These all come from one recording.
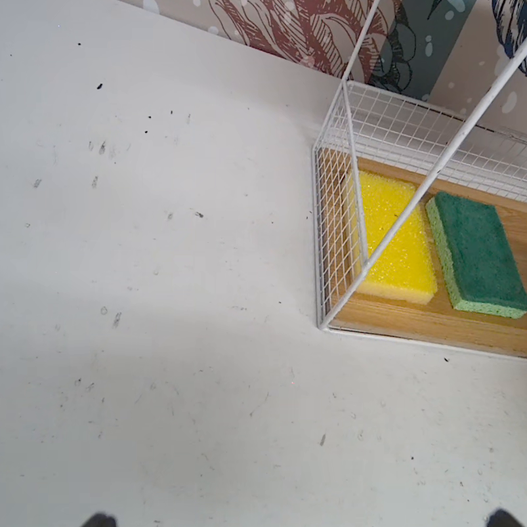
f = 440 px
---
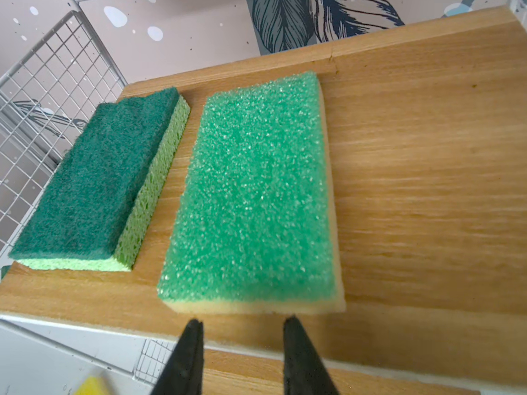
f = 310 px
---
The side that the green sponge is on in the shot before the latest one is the right.
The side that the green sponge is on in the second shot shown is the left.
